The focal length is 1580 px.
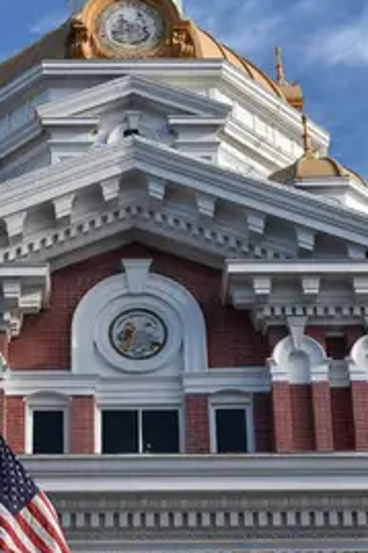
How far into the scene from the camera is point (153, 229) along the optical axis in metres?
24.6

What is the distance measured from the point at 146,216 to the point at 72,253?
128cm

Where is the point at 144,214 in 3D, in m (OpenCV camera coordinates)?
(-0.61, -0.95, 24.60)

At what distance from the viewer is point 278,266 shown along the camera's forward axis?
2353 centimetres

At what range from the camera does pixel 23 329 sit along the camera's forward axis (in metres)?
23.9

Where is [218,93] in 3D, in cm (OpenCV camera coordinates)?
(80, -424, 3725)

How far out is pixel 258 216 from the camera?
24.1m

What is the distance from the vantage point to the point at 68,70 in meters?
37.0

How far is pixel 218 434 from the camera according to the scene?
76.3ft

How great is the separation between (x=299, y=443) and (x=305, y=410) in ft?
1.84

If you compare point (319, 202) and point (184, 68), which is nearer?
point (319, 202)

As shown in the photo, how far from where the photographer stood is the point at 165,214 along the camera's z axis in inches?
967

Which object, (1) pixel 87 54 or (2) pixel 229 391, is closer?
(2) pixel 229 391

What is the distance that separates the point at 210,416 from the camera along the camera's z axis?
76.5 feet

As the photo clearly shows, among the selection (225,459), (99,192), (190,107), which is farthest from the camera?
(190,107)

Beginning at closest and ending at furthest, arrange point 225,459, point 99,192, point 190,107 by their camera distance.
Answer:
point 225,459
point 99,192
point 190,107

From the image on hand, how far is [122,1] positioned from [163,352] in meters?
16.3

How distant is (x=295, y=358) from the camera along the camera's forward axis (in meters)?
23.4

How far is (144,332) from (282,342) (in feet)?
7.08

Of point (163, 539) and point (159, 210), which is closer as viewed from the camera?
point (163, 539)

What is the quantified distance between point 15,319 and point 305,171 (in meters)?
6.73

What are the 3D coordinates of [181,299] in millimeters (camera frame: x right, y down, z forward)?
(-32, 347, 24327)

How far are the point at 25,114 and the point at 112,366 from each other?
14915mm
